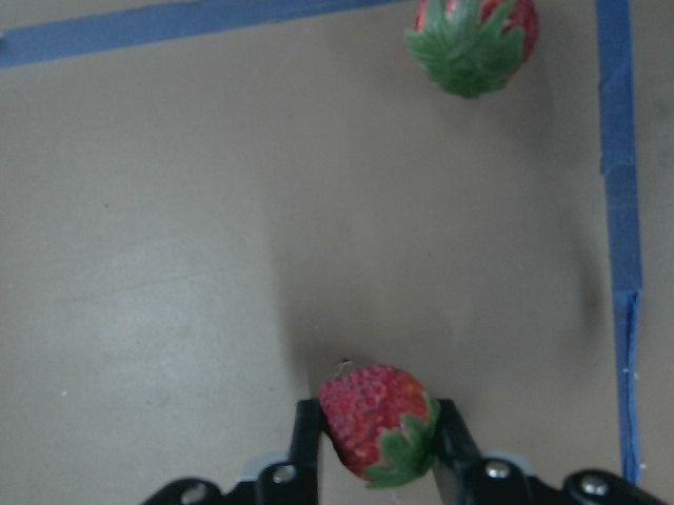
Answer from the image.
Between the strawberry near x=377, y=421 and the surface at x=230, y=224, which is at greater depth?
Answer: The surface at x=230, y=224.
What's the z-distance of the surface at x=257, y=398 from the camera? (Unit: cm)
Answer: 16.9 centimeters.
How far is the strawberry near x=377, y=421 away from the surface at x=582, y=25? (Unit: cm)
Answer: 13.5 centimeters.
